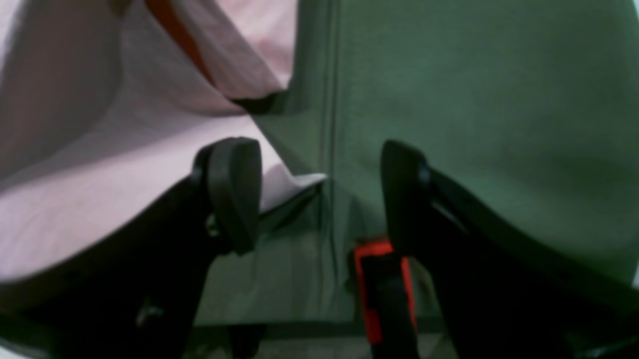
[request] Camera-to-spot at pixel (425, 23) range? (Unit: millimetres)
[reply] 143 millimeters.
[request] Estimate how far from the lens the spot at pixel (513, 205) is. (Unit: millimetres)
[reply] 145 millimeters.
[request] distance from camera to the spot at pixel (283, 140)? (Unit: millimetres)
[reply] 150 millimeters.
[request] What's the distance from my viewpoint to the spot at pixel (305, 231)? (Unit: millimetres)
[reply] 152 millimeters.
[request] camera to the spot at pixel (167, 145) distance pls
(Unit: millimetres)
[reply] 150 millimeters.
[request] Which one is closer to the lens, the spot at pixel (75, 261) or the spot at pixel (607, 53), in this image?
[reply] The spot at pixel (75, 261).
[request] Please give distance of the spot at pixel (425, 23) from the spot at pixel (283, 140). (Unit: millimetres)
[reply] 97 millimeters.
